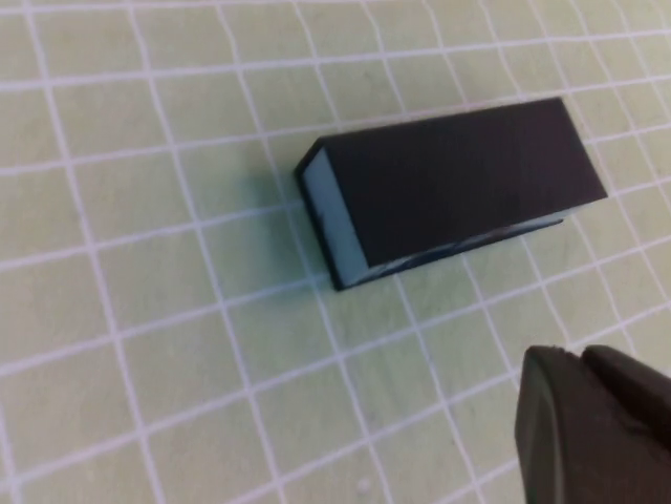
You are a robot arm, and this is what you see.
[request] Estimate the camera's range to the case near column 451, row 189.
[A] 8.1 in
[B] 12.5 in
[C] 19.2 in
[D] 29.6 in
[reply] [B]
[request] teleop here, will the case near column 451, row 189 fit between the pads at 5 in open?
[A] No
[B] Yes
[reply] [B]
